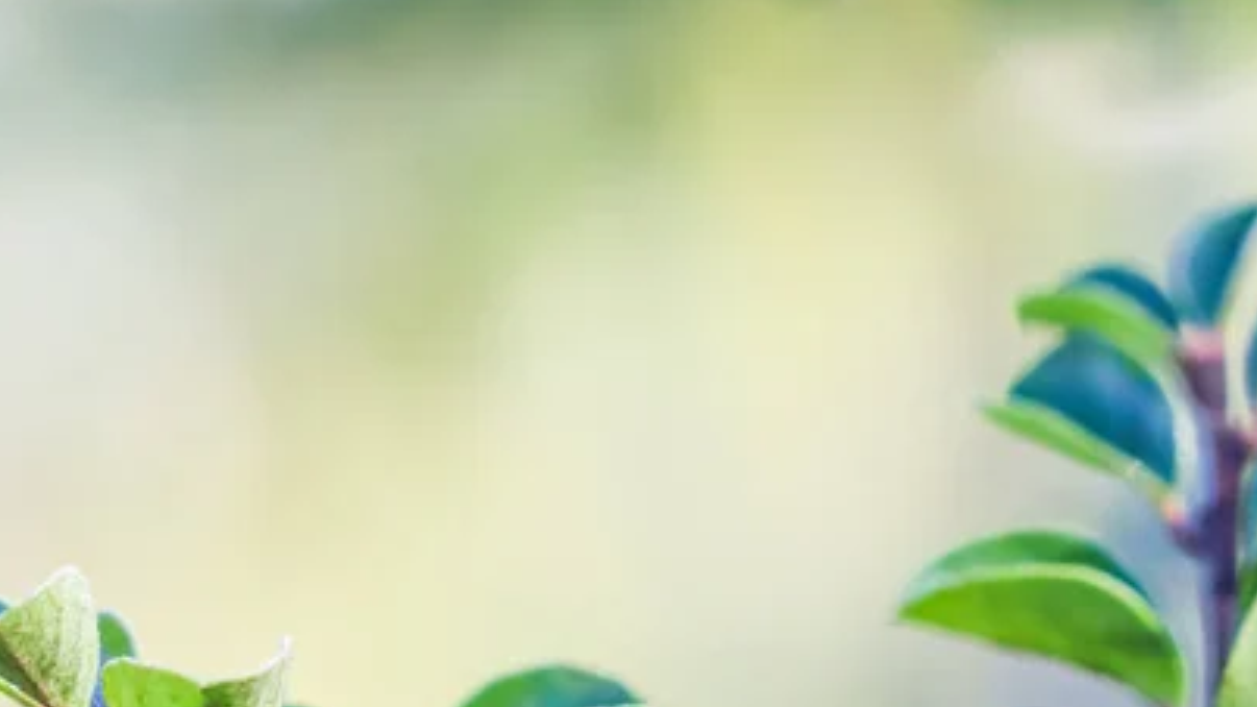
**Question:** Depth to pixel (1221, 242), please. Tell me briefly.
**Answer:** 6.7 inches.

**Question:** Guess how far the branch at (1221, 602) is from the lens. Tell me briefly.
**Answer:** That's 6.3 inches.

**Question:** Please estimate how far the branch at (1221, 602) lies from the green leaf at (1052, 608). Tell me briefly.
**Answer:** Roughly 0.5 inches.

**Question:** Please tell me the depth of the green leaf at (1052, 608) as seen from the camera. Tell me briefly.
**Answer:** I'd say 5.9 inches.

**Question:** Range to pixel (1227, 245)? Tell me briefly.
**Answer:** Around 6.7 inches.

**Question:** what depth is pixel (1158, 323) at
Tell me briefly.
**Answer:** 6.6 inches, roughly.

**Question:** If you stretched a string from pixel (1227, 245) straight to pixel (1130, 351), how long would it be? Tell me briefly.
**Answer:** Somewhere around 0.3 inches.

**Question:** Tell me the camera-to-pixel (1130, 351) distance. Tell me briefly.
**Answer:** About 6.6 inches.

